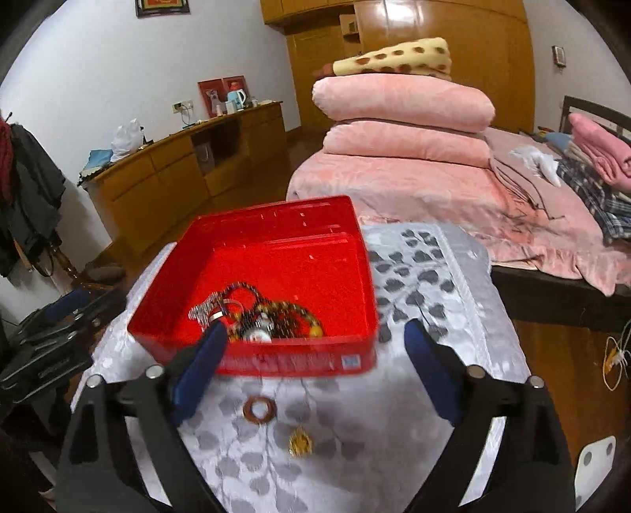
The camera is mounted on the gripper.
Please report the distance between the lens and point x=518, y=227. 52.3 centimeters
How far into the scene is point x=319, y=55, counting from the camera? 271.1 centimeters
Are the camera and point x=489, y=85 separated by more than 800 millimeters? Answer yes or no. Yes
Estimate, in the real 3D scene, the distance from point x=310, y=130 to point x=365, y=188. 354.8 centimeters
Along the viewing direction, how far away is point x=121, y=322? 28.1 centimeters
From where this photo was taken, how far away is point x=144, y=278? 36.0 centimeters
